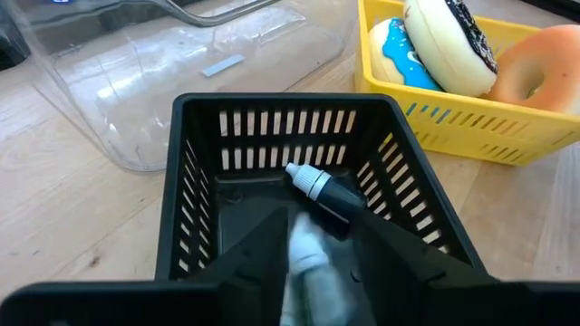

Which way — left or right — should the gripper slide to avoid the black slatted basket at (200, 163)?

Right

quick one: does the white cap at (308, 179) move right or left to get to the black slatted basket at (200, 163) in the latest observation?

Left

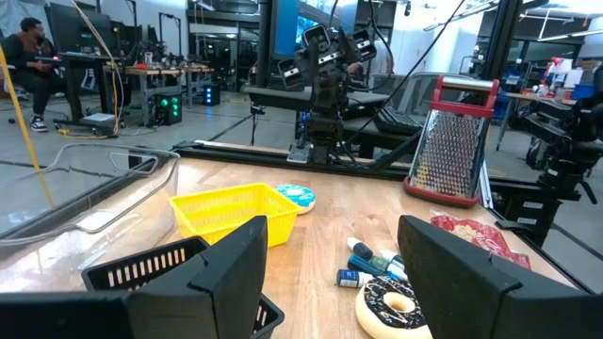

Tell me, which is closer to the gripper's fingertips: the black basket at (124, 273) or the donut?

The donut

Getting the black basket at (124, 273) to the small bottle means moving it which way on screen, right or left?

Right

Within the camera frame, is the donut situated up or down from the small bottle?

Down

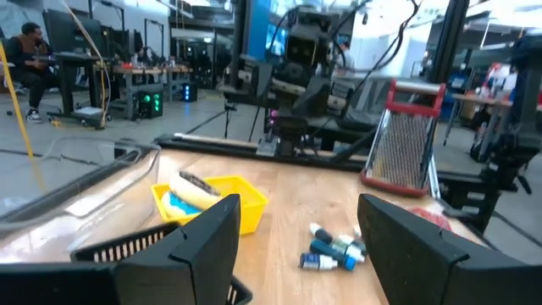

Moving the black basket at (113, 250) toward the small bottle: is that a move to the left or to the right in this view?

Right

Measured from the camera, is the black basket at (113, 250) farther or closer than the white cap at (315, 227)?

Closer

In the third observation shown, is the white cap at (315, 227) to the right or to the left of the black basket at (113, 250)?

Right

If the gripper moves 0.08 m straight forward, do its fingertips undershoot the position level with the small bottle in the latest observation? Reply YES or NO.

YES

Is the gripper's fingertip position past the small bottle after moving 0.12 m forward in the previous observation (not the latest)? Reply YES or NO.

NO

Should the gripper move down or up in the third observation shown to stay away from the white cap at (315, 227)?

Up

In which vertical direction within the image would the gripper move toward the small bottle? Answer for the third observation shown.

Down

